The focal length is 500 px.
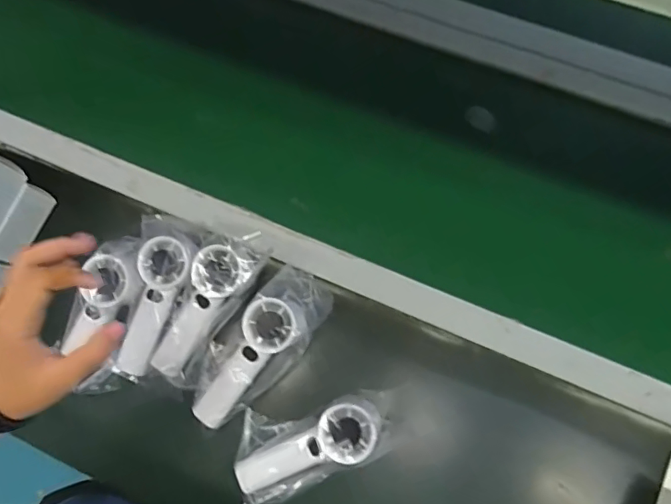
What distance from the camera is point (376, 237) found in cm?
65.3

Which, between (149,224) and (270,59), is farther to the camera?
(270,59)

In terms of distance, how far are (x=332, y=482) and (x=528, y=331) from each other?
0.277m

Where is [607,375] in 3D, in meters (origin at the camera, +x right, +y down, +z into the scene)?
(0.294, 0.134, 0.546)

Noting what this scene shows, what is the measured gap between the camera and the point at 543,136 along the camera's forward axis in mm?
661

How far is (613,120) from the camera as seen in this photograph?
0.643 metres

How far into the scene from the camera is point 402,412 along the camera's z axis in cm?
57.3

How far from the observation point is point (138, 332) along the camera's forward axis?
56.4cm

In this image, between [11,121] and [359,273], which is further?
[11,121]

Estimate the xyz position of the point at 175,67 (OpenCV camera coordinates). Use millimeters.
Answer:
(-228, -262, 718)

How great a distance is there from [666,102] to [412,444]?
0.548 m

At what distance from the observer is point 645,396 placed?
0.538m

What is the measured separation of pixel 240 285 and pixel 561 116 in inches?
18.23

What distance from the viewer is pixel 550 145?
0.662 m

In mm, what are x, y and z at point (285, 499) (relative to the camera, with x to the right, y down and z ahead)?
(-53, 261, 530)

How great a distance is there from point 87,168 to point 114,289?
18.9 centimetres

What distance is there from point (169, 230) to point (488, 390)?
15.70 inches

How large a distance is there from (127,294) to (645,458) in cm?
58.2

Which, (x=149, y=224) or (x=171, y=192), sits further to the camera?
(x=171, y=192)

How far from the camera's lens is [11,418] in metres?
0.356

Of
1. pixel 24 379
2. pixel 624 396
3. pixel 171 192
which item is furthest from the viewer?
pixel 171 192

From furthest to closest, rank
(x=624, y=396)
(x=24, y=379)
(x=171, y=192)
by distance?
(x=171, y=192) → (x=624, y=396) → (x=24, y=379)

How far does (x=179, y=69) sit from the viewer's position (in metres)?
0.715
